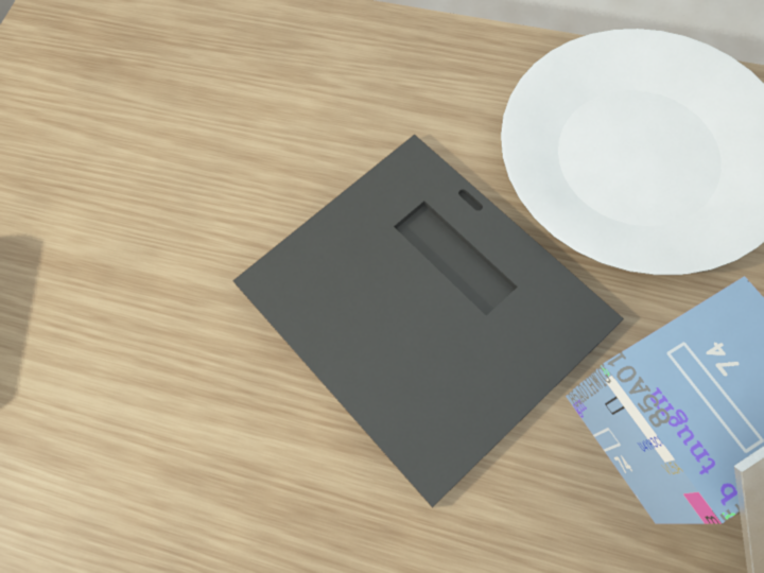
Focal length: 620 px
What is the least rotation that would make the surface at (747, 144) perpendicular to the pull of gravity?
23 degrees

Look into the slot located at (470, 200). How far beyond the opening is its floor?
0.5 cm

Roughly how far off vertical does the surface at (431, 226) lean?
90 degrees

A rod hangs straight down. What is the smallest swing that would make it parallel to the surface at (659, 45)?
67 degrees

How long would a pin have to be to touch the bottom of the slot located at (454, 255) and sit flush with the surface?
0.7 cm

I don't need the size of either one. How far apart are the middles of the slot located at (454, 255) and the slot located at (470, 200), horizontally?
4.5 cm

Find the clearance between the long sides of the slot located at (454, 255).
3.0 cm

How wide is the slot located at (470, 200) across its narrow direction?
0.7 cm

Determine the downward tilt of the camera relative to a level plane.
69 degrees

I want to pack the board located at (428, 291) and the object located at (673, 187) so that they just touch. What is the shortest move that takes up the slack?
1.3 cm

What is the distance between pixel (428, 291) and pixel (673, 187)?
19.3 cm

